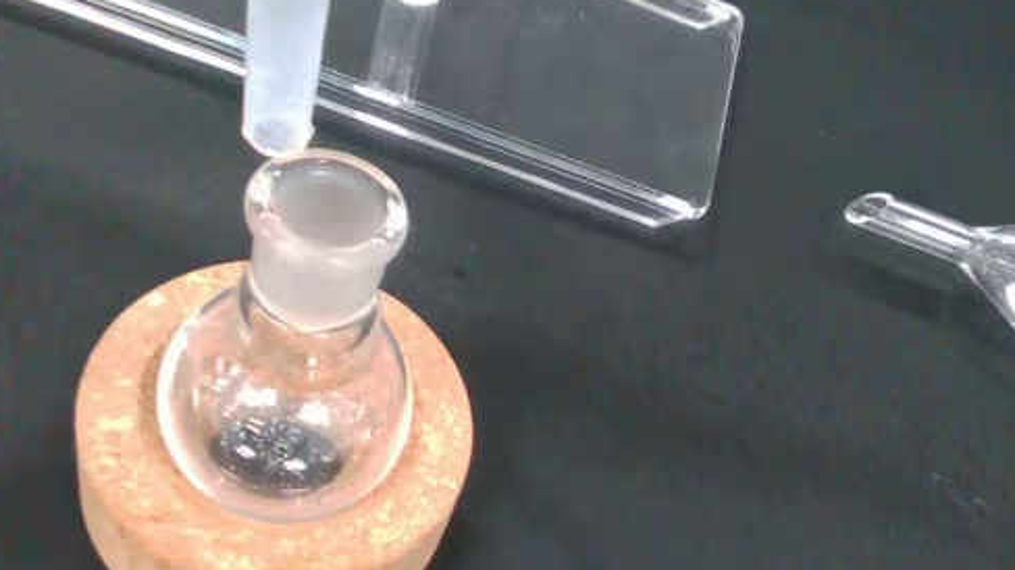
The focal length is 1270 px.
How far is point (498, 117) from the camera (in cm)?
35.9
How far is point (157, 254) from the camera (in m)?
0.304
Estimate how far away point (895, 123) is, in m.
0.413
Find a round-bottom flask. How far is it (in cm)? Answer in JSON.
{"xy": [283, 390], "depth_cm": 23.9}
